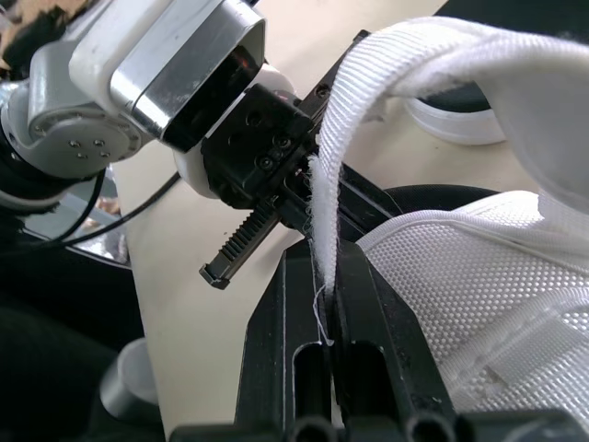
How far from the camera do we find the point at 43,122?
16.4 cm

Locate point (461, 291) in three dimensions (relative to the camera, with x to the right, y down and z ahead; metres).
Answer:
(0.041, 0.017, 0.090)

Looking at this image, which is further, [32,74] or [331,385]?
[32,74]

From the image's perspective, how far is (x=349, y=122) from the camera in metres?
0.068

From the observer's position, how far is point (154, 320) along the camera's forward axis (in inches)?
9.12

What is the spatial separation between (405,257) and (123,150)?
162 millimetres

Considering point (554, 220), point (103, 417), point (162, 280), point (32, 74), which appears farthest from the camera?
point (103, 417)

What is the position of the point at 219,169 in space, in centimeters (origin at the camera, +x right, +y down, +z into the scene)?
(-2.7, -1.9, 12.8)

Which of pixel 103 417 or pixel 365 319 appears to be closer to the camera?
pixel 365 319

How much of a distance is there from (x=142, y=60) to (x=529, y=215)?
0.105m

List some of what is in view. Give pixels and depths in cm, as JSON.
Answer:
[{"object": "white strap", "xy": [367, 83], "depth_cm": 6.3}]

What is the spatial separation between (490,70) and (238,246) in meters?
0.117

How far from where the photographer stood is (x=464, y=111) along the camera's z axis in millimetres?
153

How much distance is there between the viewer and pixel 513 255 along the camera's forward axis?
0.089 m

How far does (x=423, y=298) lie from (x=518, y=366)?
0.081 ft

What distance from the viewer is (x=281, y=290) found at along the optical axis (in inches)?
2.81

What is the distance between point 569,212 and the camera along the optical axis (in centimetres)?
8.7

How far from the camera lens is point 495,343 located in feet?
0.261
